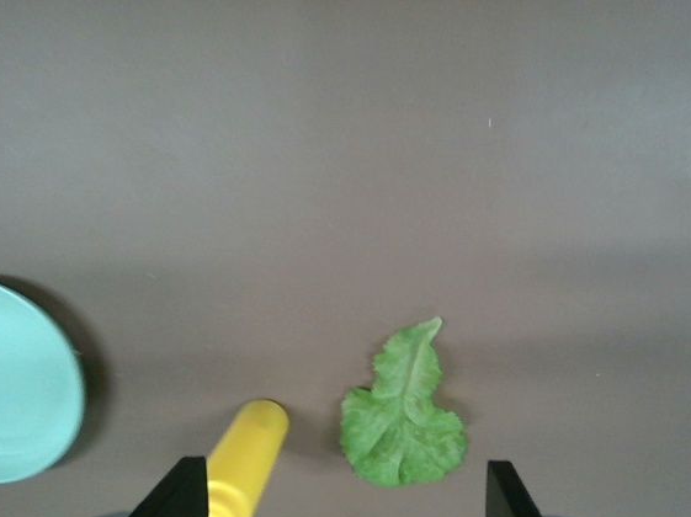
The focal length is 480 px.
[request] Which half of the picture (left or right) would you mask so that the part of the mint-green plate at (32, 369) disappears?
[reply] left
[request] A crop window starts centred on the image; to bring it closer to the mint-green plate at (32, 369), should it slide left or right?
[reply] left
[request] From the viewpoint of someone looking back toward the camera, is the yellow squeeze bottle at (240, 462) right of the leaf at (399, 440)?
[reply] yes
